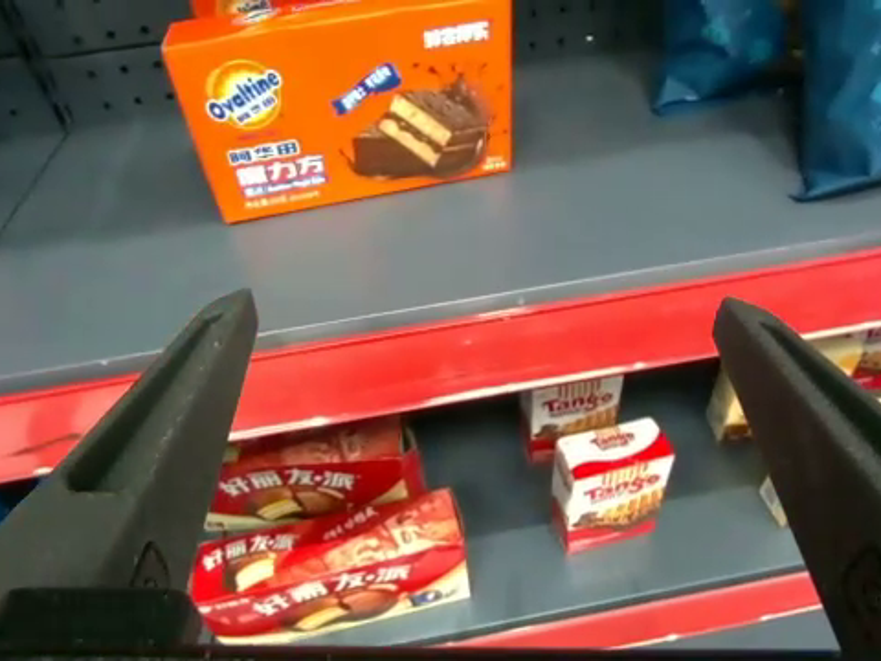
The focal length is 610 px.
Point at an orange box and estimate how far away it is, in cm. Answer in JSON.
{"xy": [345, 94], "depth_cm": 32.3}
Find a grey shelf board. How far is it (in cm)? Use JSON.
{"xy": [639, 202], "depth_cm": 33.3}
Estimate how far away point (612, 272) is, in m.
0.290
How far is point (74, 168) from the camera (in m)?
0.439
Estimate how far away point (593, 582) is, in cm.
59.8
